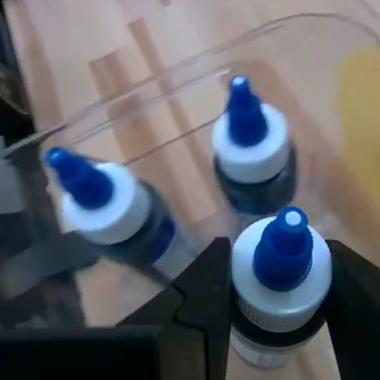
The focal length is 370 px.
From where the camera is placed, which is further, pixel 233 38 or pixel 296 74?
pixel 233 38

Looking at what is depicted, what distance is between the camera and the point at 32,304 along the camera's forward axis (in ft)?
0.752

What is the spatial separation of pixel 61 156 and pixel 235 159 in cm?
5.4

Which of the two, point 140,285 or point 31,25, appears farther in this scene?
point 31,25

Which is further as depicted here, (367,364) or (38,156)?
(38,156)

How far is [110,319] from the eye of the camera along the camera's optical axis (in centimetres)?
21.6

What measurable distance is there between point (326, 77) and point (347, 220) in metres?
0.108

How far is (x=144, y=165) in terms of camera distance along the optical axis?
258 mm

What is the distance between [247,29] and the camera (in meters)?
0.291

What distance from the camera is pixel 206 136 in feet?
0.835

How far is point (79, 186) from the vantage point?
12.0 centimetres

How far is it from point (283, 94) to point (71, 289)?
18.7 centimetres

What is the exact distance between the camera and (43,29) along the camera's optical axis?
0.354 metres

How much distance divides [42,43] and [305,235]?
13.35 inches

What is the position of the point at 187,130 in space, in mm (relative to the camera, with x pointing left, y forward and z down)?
(1, 262, -42)

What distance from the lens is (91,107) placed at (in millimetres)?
295

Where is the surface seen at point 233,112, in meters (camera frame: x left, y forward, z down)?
(-0.014, 0.118, -0.025)
